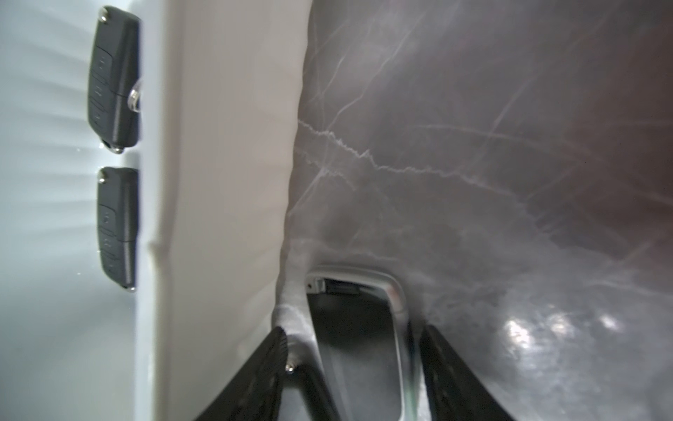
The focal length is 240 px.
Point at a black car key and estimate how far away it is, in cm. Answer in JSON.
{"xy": [117, 180], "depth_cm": 12.8}
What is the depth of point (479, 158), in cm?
8.0
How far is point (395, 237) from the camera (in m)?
0.093
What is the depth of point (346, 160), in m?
0.096
